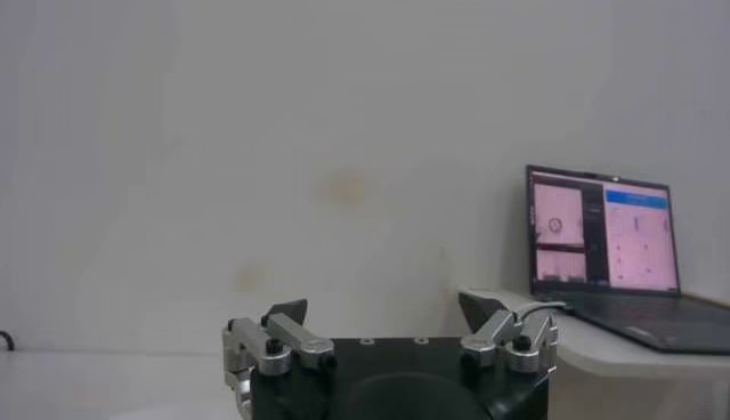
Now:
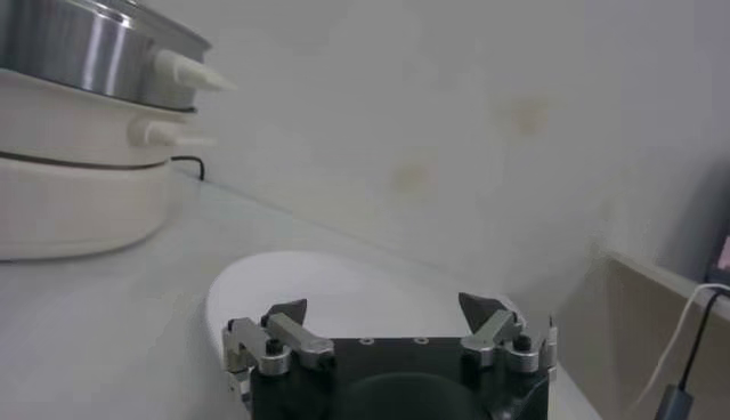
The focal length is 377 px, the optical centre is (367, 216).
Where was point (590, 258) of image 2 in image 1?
[443, 302]
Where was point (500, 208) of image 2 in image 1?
[347, 282]
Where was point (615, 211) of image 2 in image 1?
[450, 253]
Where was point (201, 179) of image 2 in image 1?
[11, 350]
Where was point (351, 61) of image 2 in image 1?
[158, 183]
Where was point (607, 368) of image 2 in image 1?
hidden
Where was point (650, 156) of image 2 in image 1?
[461, 198]
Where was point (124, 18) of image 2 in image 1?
out of view
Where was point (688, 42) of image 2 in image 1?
[455, 101]
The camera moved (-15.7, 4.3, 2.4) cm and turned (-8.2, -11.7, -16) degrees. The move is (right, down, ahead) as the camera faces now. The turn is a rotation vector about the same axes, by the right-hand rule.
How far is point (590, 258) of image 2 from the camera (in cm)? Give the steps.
In image 1: (443, 302)
Lens distortion: small
With the camera's turn undone = (443, 302) rotated by (8.2, 11.7, 16) degrees = (503, 279)
Shift in x = 503 - 590 = -87 px
Pixels from centre = 503 - 367 = 136 px
Depth = (focal length × move right - pixels from centre × move ahead) / shift = (377 × (-15.7) - 136 × 2.4) / (-87) = (-5918.9 - 326.4) / (-87) = -6245.3 / (-87) = 71.8 cm
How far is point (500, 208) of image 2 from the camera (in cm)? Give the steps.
In image 1: (347, 282)
Lens distortion: small
With the camera's turn undone = (347, 282) rotated by (8.2, 11.7, 16) degrees = (413, 231)
Shift in x = 413 - 500 = -87 px
Pixels from centre = 413 - 367 = 46 px
Depth = (focal length × move right - pixels from centre × move ahead) / shift = (377 × (-15.7) - 46 × 2.4) / (-87) = (-5918.9 - 110.4) / (-87) = -6029.3 / (-87) = 69.3 cm
